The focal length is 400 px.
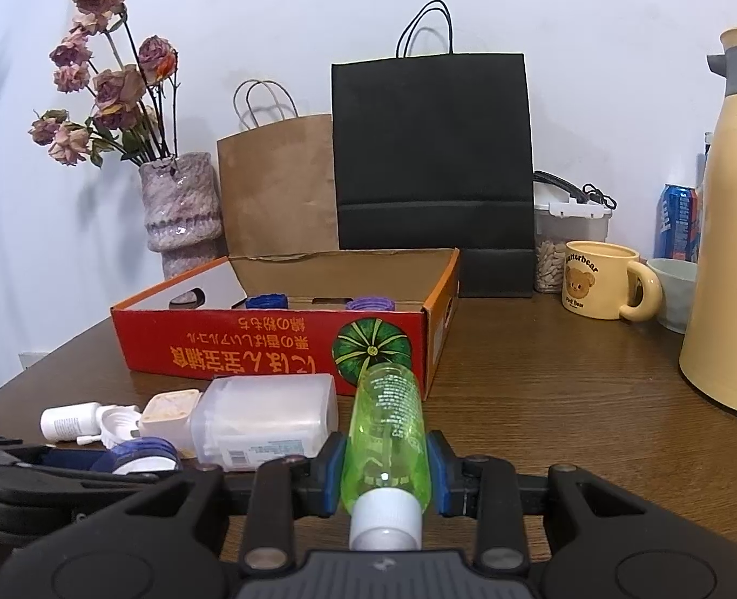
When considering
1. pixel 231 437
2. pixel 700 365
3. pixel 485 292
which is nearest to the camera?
pixel 231 437

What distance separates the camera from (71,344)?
1.647ft

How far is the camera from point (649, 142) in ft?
1.650

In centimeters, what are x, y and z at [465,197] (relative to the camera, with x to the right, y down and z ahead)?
(12.2, -13.1, 49.2)

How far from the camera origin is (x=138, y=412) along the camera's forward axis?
271 millimetres

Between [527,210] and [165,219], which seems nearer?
[527,210]

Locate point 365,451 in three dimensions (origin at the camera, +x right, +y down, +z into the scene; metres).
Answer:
(-0.001, 0.047, 0.118)

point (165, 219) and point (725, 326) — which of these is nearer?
point (725, 326)

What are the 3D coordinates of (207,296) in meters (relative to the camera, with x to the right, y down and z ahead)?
(-0.216, -0.008, 0.509)

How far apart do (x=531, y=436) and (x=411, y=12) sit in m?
0.624

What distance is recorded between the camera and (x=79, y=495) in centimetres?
9.8

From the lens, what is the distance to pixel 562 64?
1.641ft

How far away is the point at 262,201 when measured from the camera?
0.597 metres

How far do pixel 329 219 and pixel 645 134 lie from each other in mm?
533

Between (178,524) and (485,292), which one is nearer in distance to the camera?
(178,524)

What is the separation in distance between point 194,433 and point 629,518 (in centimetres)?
22.3

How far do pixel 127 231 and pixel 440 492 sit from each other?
2.834 ft

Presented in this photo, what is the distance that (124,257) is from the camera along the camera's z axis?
762 millimetres

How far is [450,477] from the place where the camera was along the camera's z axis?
0.096 m

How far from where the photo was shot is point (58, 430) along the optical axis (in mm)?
243

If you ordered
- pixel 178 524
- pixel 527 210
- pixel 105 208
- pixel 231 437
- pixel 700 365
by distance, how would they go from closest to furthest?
pixel 178 524 → pixel 231 437 → pixel 700 365 → pixel 527 210 → pixel 105 208

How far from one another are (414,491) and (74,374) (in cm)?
47.4

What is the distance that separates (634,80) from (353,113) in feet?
1.512
